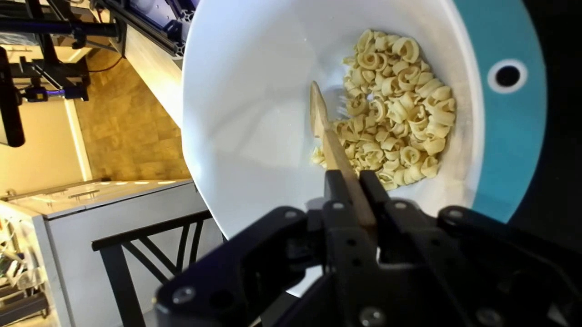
**Find the distance between the spot at pixel (88, 135) and the camera. No need to be exact.**
3787 millimeters

**How far does the spot at pixel (107, 166) sit from the spot at pixel (423, 72)? No need to be exact.**
3831 millimeters

**Could you work out the distance between the spot at pixel (478, 310) and the spot at pixel (81, 162)? No need to be exact.**
4529 millimeters

**Is the spot at pixel (478, 310) nearer to the point the photo was taken from than the spot at pixel (198, 92)? Return a boolean.**
True

**Compare the depth of the spot at pixel (423, 72) and the spot at pixel (81, 162). Which is farther?**
The spot at pixel (81, 162)

**Would you say the spot at pixel (107, 166) sits under 5000 millimeters away from the camera? Return a boolean.**
True

